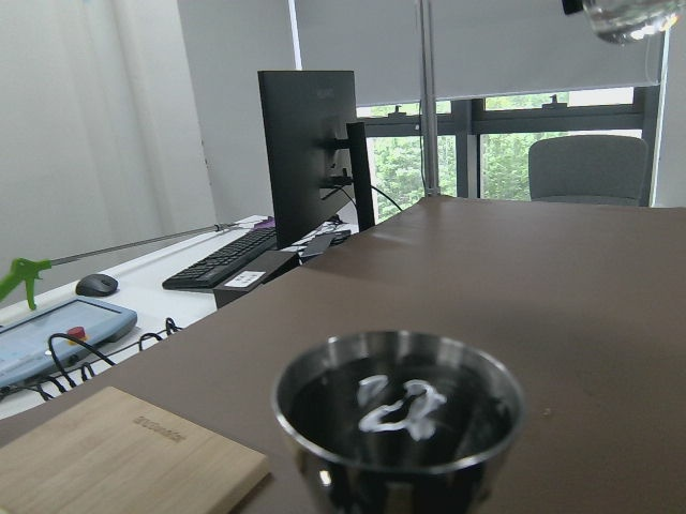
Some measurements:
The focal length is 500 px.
true distance pixel (x=486, y=214) to pixel (x=119, y=203) (m):
2.07
pixel (x=123, y=165) camera depth (m):
2.45
pixel (x=607, y=423) z-depth (m):
0.45
line length pixel (x=607, y=423) to pixel (x=17, y=221) (m):
2.55
pixel (x=486, y=214) depth (from camera) (m):
1.16
pixel (x=17, y=221) distance to camera (m):
2.29
distance from pixel (x=48, y=174) to pixel (x=301, y=300) (m):
2.15
